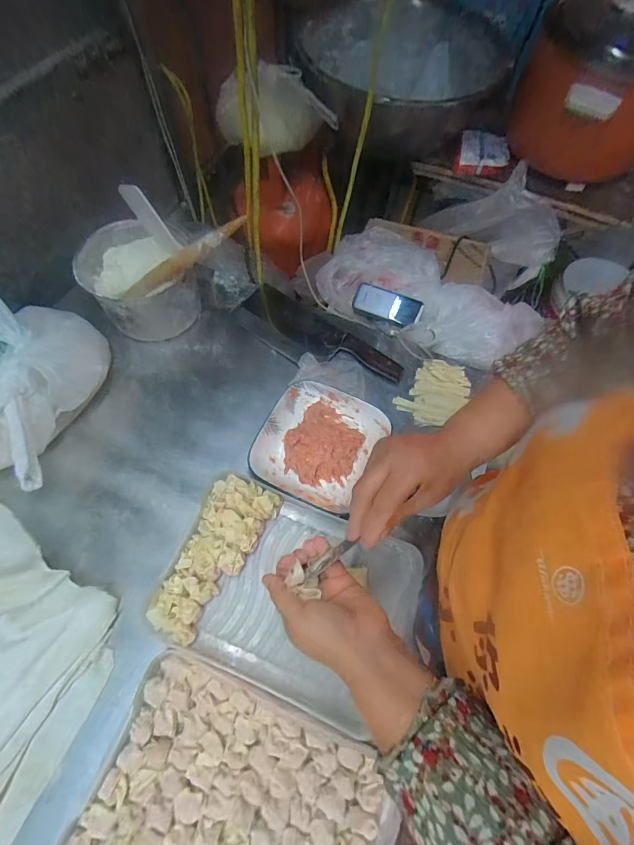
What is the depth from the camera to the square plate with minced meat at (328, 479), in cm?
55.6
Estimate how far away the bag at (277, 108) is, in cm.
79.1
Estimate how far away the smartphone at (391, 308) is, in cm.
70.0
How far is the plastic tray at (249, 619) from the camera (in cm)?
47.7
